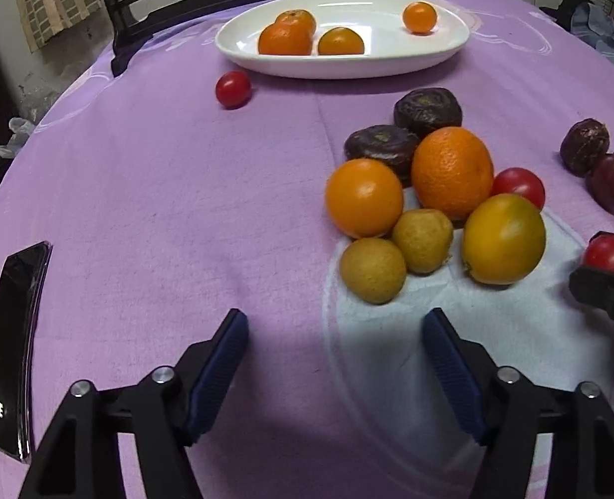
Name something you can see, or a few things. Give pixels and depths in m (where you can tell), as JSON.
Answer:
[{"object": "black phone", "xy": [15, 348]}, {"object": "white oval plate", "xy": [389, 63], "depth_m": 0.180}, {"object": "yellow-green citrus", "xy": [504, 239], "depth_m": 0.101}, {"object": "lone tomato", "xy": [233, 88], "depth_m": 0.207}]

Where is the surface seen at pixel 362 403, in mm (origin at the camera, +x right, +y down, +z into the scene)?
(20, 59, 105)

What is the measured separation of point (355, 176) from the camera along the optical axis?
12.4 centimetres

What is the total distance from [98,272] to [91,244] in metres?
0.026

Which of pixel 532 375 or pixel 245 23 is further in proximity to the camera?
pixel 245 23

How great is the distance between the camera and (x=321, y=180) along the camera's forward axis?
0.164 meters

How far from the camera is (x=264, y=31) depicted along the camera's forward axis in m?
0.202

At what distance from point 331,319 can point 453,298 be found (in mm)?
53

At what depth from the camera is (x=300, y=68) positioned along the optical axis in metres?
0.191

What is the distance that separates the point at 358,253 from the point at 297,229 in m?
0.042

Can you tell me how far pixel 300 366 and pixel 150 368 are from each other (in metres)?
0.071

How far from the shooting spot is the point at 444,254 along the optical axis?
0.120m

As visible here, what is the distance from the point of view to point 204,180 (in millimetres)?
177

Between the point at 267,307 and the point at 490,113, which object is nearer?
the point at 267,307

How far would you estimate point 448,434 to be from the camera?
9.1cm

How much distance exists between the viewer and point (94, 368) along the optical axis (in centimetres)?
12.3

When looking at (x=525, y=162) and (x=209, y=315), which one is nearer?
(x=209, y=315)

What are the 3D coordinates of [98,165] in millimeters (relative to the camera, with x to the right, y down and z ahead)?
(-177, -67, 208)
